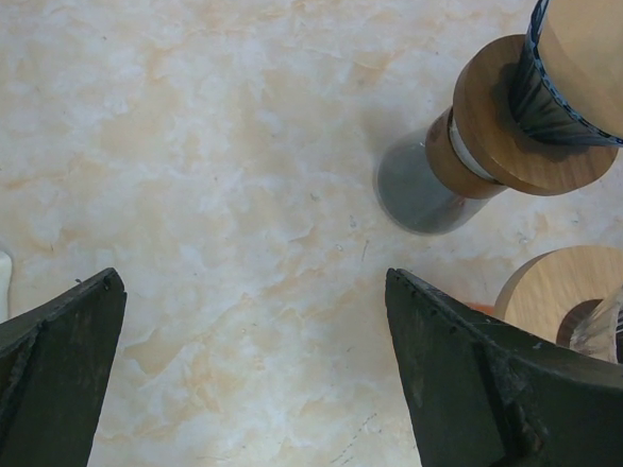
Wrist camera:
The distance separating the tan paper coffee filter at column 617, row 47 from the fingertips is 167 millimeters.
